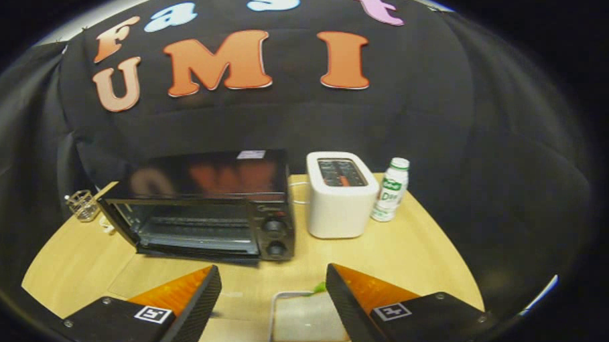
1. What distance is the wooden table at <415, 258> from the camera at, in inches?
15.0
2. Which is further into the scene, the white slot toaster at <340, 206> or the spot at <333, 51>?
spot at <333, 51>
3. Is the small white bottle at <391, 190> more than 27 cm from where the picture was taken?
Yes.
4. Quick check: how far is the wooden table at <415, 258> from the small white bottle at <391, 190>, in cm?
17.5
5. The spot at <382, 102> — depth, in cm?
70.4
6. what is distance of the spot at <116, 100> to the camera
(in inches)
24.4
